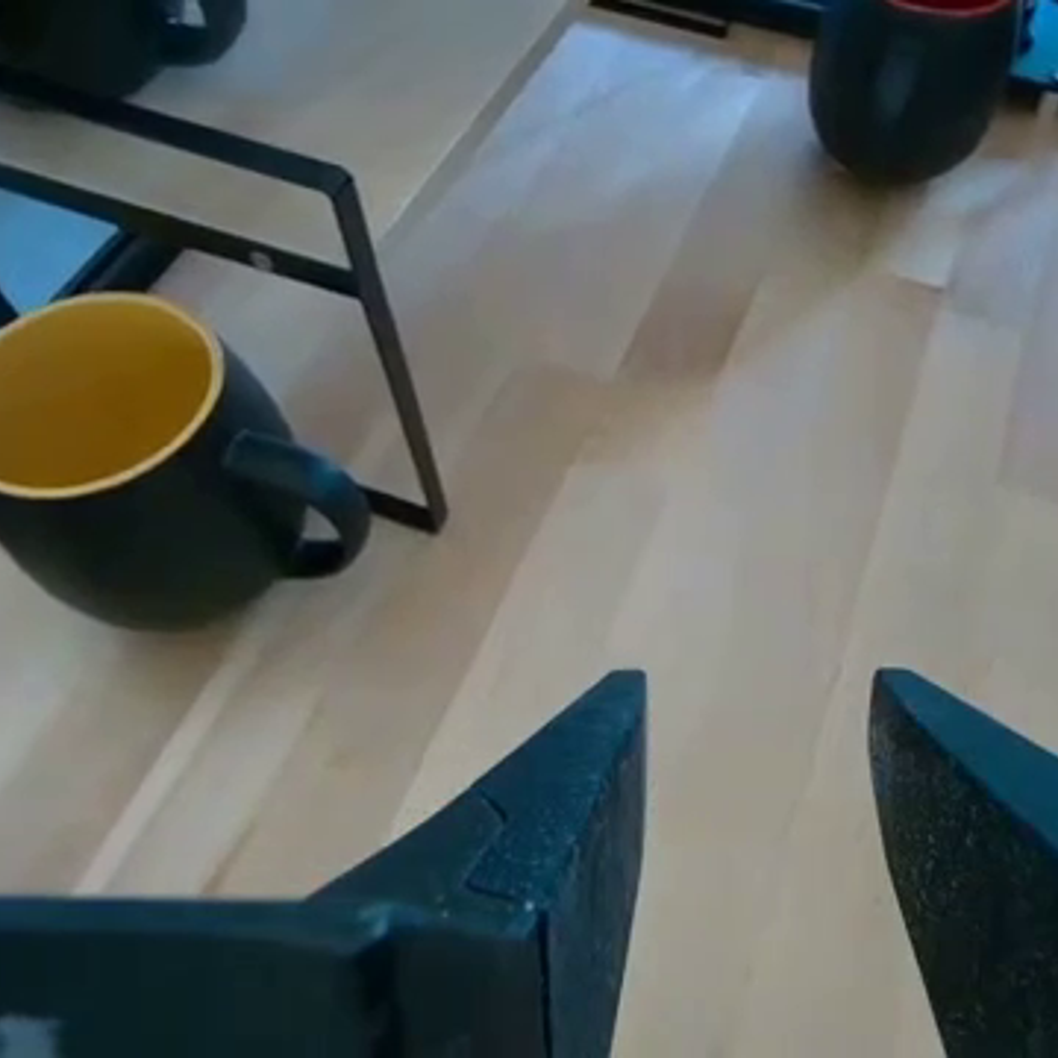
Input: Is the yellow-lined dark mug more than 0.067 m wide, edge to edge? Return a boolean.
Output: True
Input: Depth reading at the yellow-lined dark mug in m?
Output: 0.298 m
